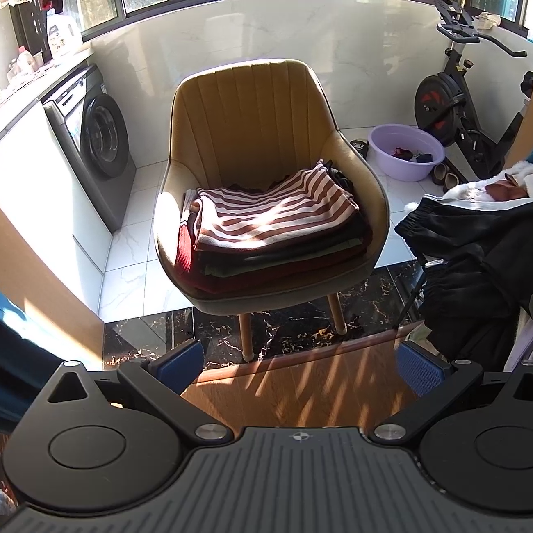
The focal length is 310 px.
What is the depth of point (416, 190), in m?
1.585
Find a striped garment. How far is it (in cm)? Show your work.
Position in the image: (306, 204)
Edge pixels: (193, 228), (349, 193)
Size in the image = sqrt((349 - 193)^2 + (228 - 193)^2) = 160 px
Actual size: about 35.6 cm
Depth = focal length * actual size / size in the image = 310 * 35.6 / 160 = 69.0 cm
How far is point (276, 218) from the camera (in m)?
0.704
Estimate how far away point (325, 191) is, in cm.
70.2
